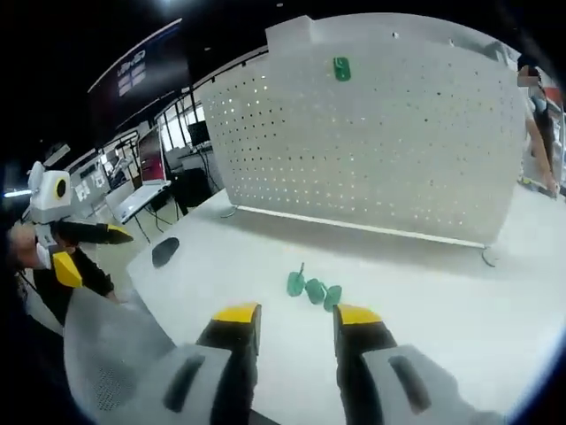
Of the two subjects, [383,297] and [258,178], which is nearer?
[383,297]

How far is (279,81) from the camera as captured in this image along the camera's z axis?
0.279 metres

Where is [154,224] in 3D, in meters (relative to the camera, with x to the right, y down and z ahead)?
(-2.321, 0.121, 2.462)

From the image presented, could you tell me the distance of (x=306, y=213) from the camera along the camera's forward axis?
43.1cm

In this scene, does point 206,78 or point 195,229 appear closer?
point 195,229

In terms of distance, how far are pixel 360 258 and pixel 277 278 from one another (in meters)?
0.151

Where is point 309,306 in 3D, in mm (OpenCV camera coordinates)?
(23, 131, 252)

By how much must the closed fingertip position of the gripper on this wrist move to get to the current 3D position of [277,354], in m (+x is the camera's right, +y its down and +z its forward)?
(-0.034, 0.122, 0.066)

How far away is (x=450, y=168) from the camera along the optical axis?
0.728ft

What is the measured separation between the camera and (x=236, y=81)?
31.3 cm

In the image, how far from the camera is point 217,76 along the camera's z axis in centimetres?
336.3

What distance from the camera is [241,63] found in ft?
9.748

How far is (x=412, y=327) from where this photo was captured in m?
0.183

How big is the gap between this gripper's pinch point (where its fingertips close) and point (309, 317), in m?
0.139

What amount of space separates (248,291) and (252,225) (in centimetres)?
20.3

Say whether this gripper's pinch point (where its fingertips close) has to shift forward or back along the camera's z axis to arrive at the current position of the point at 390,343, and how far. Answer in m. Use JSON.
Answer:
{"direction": "back", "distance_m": 0.070}

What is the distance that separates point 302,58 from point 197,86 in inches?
215.74

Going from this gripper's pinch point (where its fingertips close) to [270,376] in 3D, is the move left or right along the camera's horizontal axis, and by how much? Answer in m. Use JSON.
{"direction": "left", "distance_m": 0.041}

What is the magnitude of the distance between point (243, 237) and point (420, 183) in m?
0.386

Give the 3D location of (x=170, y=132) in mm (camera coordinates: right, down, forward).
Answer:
(-3940, -2688, 4519)

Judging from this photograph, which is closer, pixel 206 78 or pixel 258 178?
pixel 258 178

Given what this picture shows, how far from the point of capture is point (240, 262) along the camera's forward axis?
1.165 feet

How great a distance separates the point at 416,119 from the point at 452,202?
0.161m

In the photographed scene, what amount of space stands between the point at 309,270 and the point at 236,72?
431 mm

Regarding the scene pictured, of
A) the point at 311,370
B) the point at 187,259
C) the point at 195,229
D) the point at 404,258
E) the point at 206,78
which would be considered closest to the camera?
the point at 311,370

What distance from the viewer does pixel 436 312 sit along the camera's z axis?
18.7 cm

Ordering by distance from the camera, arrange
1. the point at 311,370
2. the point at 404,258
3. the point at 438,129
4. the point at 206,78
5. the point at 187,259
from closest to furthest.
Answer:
the point at 311,370 → the point at 438,129 → the point at 404,258 → the point at 187,259 → the point at 206,78
